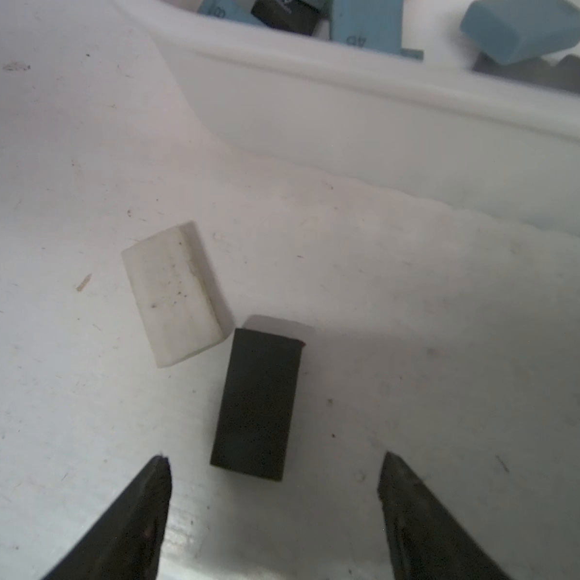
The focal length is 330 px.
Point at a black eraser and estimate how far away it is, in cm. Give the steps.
Pixel: (257, 403)
Edge pixels: (221, 397), (292, 410)
Span in pixels = √((292 - 221)² + (410 - 397)²) = 72 px
Actual span ≈ 2.5 cm
Depth = focal length × actual span / span in pixels = 330 × 2.5 / 72 = 11.5 cm
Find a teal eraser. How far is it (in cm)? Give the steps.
Pixel: (366, 22)
Edge pixels: (331, 25), (402, 27)
Span in pixels = √((402 - 331)² + (27 - 25)²) = 71 px
Actual span ≈ 2.5 cm
Depth = focal length × actual span / span in pixels = 330 × 2.5 / 71 = 11.6 cm
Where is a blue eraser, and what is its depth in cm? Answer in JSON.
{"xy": [518, 31], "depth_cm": 11.6}
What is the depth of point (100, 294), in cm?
13.3
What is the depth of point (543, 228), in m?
0.127
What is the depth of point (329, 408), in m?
0.120
